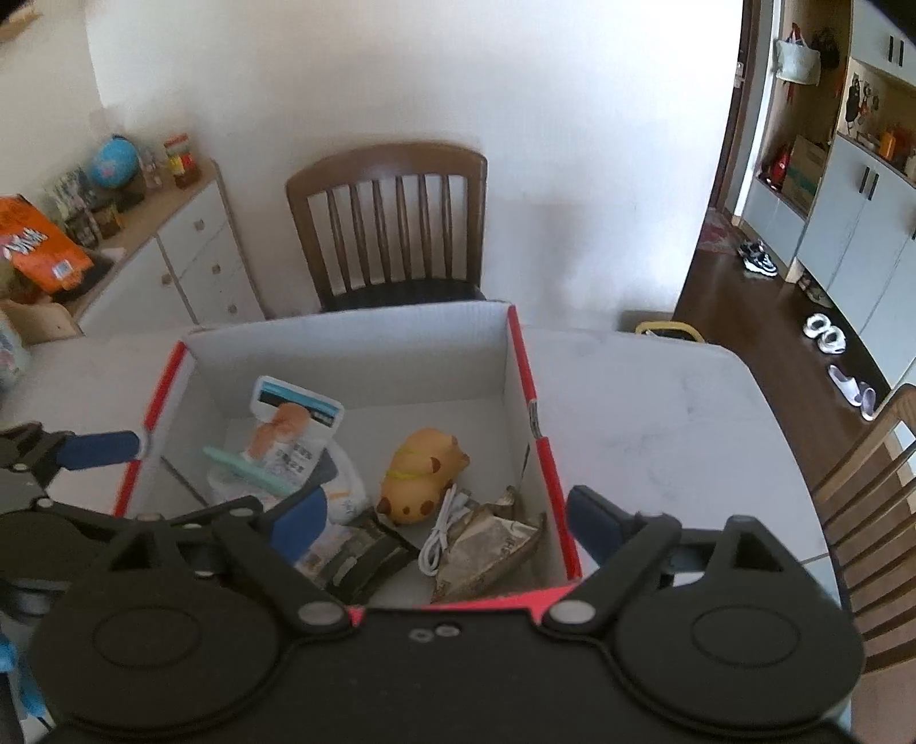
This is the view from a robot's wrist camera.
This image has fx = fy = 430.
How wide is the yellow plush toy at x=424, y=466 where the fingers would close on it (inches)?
I'd say 1.8in.

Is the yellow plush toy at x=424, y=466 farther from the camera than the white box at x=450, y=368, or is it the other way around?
Looks like the white box.

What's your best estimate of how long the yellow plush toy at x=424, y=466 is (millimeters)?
About 73mm.

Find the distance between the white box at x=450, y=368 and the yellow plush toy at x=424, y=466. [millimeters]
The distance is about 98mm.

